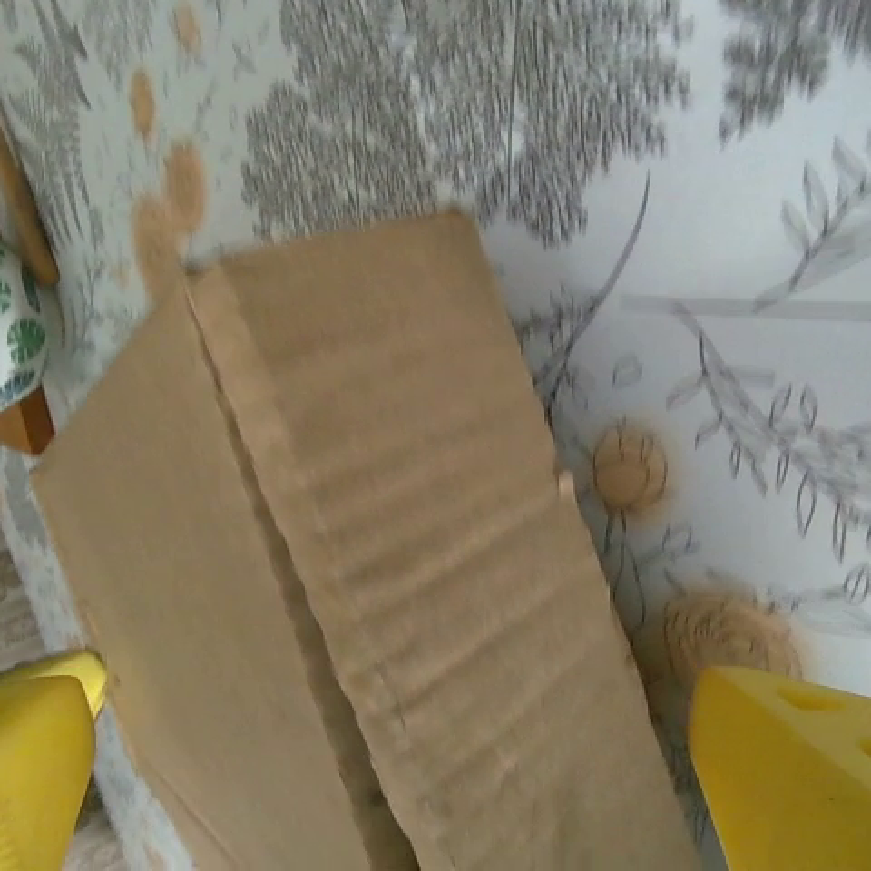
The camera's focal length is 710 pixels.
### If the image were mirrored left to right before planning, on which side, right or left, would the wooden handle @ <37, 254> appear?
right

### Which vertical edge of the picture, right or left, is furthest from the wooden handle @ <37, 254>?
right

